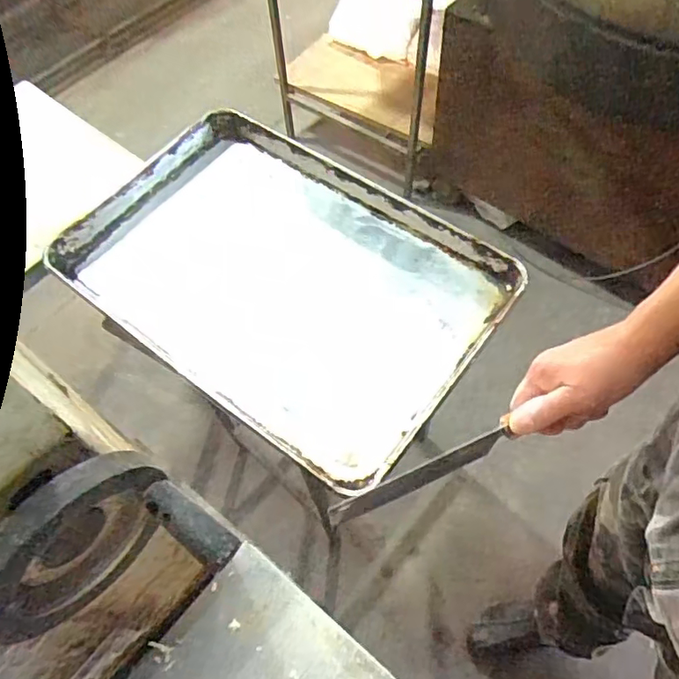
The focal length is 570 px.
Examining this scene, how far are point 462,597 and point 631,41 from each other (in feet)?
4.087

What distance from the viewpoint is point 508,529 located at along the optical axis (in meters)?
1.451

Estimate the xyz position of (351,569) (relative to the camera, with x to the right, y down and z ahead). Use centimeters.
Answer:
(2.9, 56.8, 140.4)

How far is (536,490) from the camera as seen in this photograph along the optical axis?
1446mm

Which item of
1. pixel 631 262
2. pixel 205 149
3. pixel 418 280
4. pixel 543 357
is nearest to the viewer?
pixel 543 357

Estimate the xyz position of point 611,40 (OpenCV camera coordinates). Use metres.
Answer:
(0.481, -0.529, 1.004)

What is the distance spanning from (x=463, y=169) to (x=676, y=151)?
65.1 centimetres

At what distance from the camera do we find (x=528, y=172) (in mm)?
1560

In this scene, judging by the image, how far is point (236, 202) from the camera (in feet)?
3.213

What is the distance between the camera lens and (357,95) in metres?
1.858

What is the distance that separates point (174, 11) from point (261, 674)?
2.243m

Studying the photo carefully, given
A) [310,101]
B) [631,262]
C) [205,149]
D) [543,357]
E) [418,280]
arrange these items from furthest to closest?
[310,101], [631,262], [205,149], [418,280], [543,357]

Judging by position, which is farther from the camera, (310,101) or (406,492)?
(310,101)

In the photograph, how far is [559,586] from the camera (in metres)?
1.023

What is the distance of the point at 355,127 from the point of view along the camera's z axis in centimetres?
186.3

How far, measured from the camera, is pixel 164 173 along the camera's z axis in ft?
3.140

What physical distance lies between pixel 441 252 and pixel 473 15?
0.779 metres

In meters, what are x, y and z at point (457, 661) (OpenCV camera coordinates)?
(0.278, 0.758, 1.337)

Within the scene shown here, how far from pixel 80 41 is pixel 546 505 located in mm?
2238

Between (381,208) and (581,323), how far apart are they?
1029 mm

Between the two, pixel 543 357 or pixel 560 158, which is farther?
pixel 560 158

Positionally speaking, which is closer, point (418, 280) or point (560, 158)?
point (418, 280)

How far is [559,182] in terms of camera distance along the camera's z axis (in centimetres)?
147.9
